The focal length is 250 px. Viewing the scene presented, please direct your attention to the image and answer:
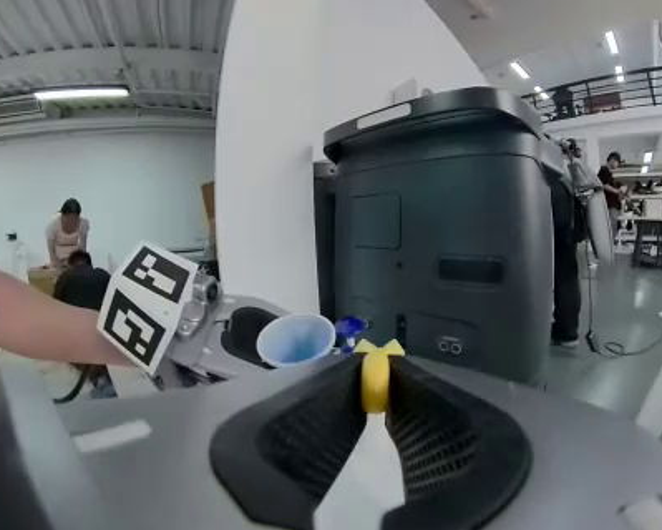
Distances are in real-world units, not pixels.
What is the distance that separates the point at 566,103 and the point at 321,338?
6240mm

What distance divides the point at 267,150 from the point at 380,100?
61.00 inches

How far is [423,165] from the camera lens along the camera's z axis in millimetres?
435

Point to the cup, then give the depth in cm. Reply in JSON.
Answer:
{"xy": [296, 341], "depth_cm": 27.0}

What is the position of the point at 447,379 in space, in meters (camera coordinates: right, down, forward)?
(0.039, 0.042, 0.079)

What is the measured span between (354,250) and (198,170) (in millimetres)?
3697

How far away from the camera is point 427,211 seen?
17.60 inches

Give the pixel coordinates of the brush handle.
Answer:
(362, 480)

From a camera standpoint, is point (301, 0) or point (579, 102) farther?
point (579, 102)

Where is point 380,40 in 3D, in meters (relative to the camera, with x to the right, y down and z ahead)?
(0.335, -1.827, 1.540)

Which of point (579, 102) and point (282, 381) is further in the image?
point (579, 102)

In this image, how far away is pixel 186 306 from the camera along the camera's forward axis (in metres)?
0.219

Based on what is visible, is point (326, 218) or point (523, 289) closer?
point (523, 289)

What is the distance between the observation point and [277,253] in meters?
0.624

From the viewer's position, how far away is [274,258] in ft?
2.038

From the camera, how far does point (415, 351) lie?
517 mm

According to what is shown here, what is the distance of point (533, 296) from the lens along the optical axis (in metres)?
0.363

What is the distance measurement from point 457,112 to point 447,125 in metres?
0.040

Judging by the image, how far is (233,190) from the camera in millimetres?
545
